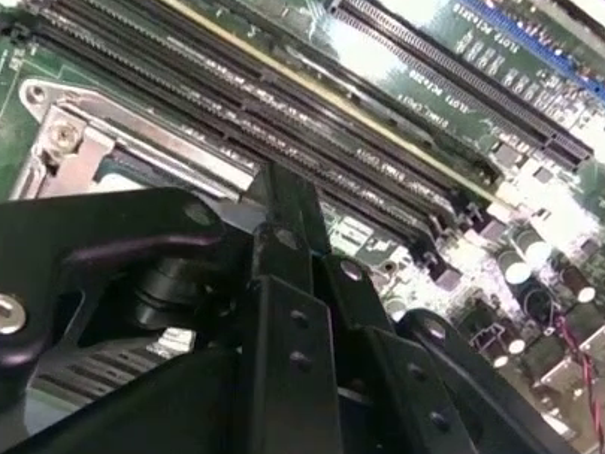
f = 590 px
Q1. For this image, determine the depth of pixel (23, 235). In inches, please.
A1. Somewhere near 3.2 in.

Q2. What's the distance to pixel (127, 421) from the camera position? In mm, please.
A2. Close to 67 mm.

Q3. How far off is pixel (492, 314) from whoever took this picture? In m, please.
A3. About 0.216 m.

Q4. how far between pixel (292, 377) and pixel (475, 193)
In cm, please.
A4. The distance is about 12.4 cm.

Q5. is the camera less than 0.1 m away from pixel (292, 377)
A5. yes

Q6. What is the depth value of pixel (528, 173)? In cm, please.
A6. Close to 19.4 cm.

